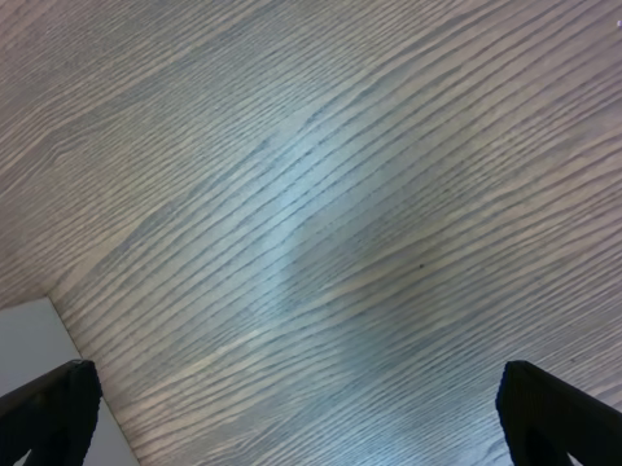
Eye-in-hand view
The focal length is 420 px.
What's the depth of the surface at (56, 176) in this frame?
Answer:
13.1 in.
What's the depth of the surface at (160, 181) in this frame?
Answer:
12.9 in.
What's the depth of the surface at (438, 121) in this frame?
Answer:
12.2 in.
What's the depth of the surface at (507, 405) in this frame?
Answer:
3.7 in.
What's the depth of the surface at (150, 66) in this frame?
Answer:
12.7 in.
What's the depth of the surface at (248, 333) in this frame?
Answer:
12.9 in.
